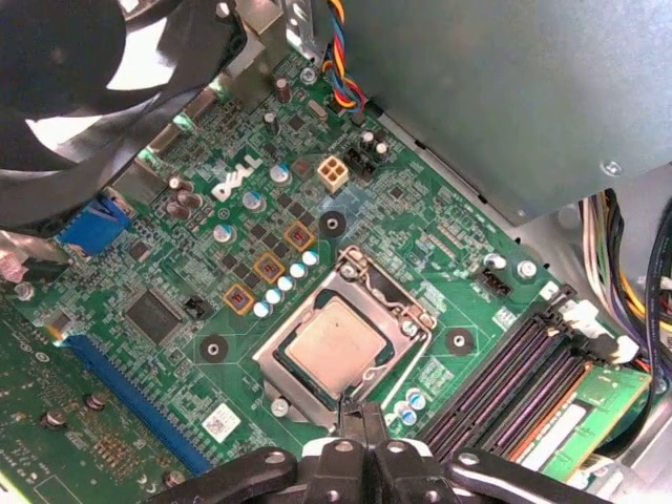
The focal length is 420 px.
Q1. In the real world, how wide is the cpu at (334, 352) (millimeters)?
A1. 30

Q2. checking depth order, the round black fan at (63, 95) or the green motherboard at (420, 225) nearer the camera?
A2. round black fan

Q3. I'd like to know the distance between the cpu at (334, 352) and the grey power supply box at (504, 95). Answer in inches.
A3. 4.5

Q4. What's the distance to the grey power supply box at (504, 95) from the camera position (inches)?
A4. 5.1

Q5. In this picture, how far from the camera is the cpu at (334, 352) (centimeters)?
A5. 17.3

